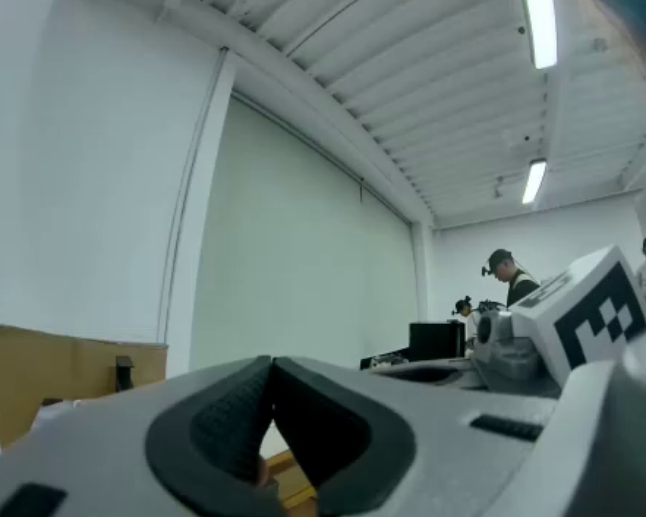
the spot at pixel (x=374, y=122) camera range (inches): 86.2
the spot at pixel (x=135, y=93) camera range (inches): 24.0
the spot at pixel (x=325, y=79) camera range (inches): 64.6
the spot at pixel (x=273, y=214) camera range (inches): 56.7
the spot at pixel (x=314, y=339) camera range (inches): 63.8
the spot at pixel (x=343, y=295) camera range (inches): 79.0
